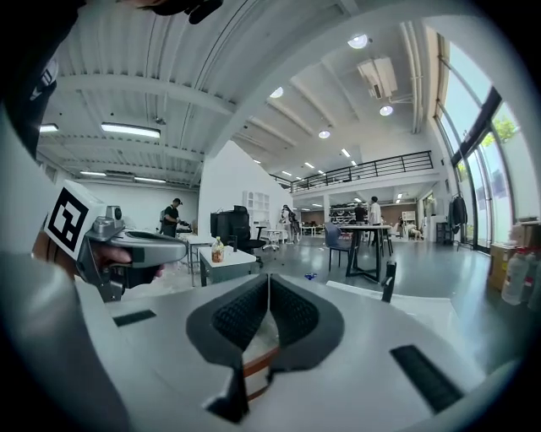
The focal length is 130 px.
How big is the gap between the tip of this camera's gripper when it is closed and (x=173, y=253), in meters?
0.128

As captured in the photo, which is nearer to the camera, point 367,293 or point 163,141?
point 367,293

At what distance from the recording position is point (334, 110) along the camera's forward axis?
4.511 meters

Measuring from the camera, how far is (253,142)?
7.252 metres

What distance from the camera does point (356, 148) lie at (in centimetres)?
552.5

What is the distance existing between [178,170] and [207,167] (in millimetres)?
2074

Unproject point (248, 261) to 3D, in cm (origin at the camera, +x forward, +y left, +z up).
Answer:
(109.3, 21.3, -42.3)

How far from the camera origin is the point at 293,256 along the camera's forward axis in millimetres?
2961

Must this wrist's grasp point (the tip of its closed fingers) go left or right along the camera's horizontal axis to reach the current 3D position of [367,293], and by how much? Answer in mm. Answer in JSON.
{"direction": "right", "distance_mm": 447}

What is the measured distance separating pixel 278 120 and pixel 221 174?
4.683 m

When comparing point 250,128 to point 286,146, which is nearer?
point 250,128

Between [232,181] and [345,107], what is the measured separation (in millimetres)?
5859

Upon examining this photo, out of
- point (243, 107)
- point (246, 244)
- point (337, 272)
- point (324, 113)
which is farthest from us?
point (324, 113)

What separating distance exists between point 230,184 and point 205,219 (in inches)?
54.89

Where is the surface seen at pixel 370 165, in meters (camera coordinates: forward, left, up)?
(4.772, -4.526, 2.221)

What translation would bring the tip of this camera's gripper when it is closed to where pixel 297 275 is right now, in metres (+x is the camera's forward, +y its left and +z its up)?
(1.708, -0.405, -0.887)

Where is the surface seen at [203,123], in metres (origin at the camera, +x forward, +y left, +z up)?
(1.894, 1.267, 1.679)

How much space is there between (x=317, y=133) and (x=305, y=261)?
7223 mm

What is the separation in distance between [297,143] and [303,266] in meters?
7.952

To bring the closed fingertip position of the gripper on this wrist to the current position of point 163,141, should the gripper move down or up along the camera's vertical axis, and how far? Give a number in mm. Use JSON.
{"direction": "up", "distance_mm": 1680}

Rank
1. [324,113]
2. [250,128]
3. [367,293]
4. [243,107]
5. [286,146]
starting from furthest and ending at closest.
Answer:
[286,146], [250,128], [324,113], [243,107], [367,293]

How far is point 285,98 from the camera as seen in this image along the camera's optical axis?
14.151 ft

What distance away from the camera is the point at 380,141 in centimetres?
425.9

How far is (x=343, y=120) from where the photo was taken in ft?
16.363

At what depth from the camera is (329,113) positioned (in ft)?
15.627

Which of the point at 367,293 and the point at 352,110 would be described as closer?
the point at 367,293

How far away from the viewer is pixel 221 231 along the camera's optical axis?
101.72 inches
